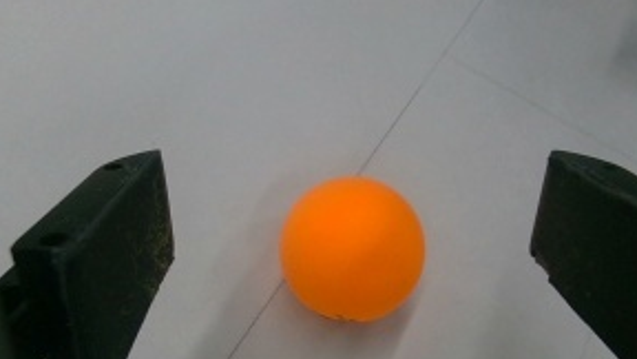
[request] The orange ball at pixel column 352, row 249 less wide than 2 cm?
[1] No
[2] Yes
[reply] [1]
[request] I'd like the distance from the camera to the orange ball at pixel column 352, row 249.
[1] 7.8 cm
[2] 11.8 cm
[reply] [2]
